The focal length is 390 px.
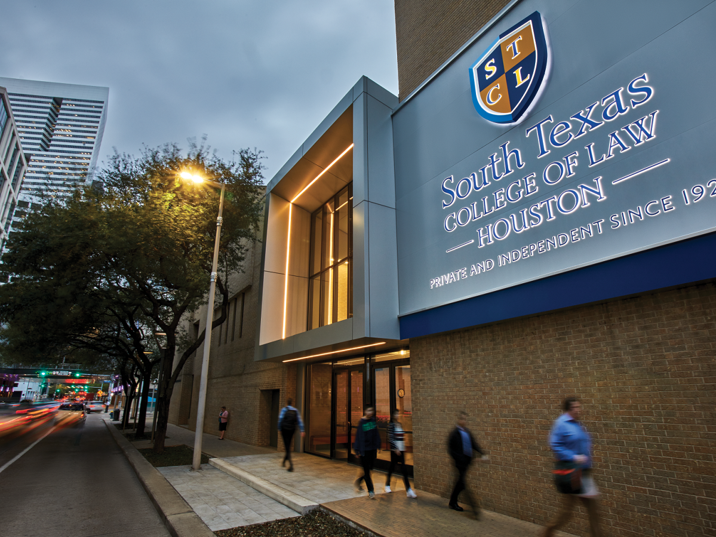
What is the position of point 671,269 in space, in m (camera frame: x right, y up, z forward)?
(3.92, -0.01, 4.87)

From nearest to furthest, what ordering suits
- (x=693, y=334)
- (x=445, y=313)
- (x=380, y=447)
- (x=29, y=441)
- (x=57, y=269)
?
1. (x=693, y=334)
2. (x=445, y=313)
3. (x=380, y=447)
4. (x=57, y=269)
5. (x=29, y=441)

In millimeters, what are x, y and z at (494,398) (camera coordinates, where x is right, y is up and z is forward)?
(2423, -2297, 6946)

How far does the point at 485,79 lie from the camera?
8454 mm

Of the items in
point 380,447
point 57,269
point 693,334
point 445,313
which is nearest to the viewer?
point 693,334

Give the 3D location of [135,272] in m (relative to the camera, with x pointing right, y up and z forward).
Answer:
(-7.35, -0.14, 13.19)

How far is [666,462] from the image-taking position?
15.8ft

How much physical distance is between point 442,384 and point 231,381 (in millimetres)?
14605

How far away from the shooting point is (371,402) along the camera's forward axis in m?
11.1

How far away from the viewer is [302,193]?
15557mm

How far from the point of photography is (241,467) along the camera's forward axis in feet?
36.3

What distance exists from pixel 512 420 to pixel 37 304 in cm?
1477

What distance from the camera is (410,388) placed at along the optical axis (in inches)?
384

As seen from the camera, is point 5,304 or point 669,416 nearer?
point 669,416

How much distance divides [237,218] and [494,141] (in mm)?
11343

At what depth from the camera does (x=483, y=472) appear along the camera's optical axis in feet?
22.6

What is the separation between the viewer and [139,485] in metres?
9.59

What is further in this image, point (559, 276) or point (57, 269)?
point (57, 269)

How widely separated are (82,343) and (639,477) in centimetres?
2597

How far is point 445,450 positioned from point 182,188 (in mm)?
12991

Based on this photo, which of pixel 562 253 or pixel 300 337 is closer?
pixel 562 253

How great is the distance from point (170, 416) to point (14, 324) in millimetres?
21104

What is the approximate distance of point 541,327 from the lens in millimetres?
6463
